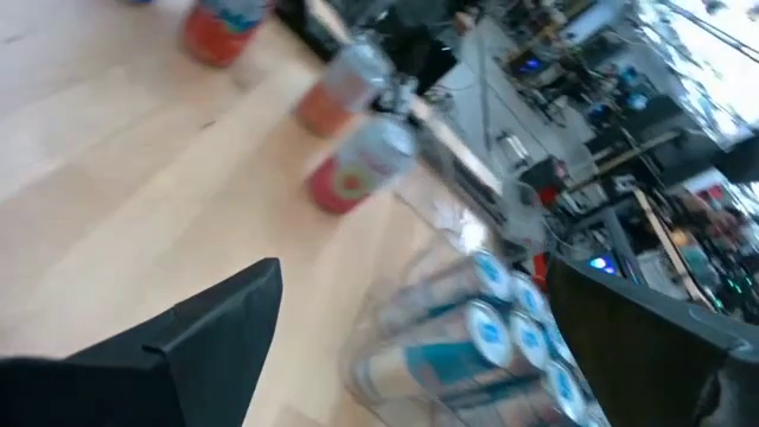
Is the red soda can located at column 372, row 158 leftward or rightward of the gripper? left
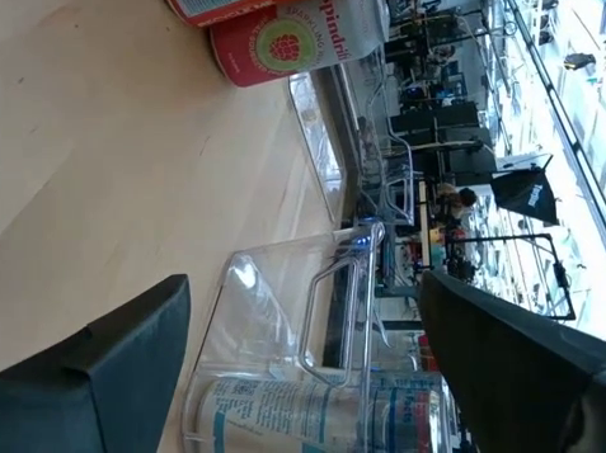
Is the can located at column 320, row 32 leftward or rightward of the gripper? right
